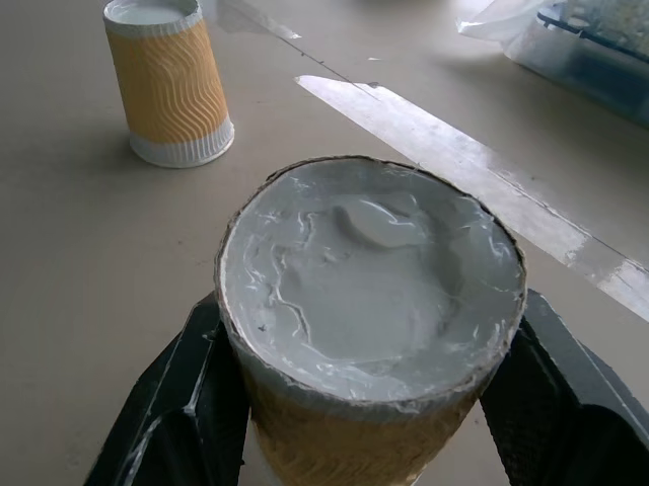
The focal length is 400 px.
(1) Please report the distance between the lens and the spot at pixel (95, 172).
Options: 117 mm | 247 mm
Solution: 247 mm
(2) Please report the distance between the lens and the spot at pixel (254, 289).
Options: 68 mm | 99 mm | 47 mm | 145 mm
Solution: 68 mm
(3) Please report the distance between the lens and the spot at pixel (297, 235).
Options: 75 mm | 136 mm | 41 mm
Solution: 75 mm
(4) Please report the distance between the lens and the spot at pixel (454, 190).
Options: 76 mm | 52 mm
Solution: 76 mm
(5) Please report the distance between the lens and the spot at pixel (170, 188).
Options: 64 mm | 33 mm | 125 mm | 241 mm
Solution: 241 mm
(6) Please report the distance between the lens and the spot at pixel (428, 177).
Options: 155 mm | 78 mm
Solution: 78 mm
